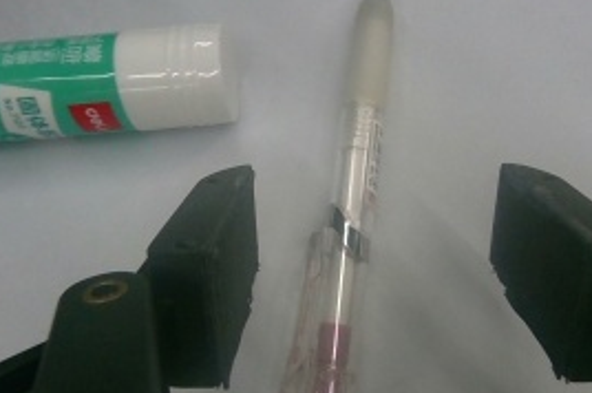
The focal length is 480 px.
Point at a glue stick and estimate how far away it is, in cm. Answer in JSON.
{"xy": [129, 80], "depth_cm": 11.1}
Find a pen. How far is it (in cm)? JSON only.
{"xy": [316, 387], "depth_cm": 10.0}
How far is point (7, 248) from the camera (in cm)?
11.9
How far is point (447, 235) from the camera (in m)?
0.119
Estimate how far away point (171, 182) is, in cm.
12.6
